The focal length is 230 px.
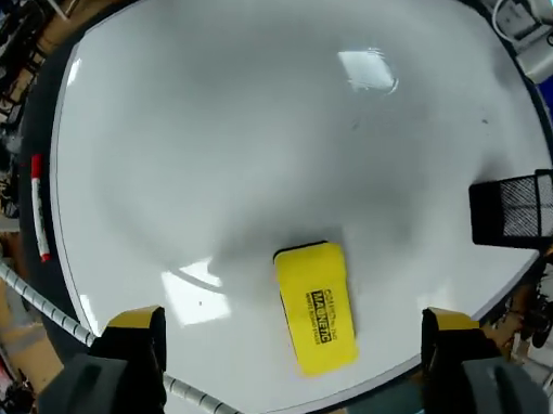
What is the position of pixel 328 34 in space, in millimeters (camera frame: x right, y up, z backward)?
(52, 192, -195)

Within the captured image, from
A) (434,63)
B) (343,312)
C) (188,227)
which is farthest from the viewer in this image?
(434,63)

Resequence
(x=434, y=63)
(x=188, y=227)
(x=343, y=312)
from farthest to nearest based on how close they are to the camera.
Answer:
(x=434, y=63), (x=188, y=227), (x=343, y=312)

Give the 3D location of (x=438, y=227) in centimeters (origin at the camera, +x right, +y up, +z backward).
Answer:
(16.2, -1.9, -18.7)

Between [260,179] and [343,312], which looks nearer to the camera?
[343,312]

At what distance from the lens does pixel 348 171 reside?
0.609 feet

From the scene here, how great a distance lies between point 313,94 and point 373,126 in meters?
0.06

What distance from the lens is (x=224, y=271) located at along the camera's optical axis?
0.18 m

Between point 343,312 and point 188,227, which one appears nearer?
point 343,312

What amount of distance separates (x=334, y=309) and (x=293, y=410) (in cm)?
14.2

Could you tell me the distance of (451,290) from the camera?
0.18 metres

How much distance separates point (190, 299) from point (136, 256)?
0.206ft

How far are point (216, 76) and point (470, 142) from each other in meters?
0.29

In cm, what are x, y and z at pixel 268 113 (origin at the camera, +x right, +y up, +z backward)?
(-0.8, 8.1, -18.6)

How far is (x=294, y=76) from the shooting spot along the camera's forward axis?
7.46 inches

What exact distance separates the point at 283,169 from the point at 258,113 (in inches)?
2.17

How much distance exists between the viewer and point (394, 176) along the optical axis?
0.615ft

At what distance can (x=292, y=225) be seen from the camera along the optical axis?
181 mm

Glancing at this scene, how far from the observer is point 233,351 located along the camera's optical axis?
17.2cm

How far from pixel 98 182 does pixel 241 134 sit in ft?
0.50

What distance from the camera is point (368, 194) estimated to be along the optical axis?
185 millimetres

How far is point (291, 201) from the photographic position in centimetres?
18.2
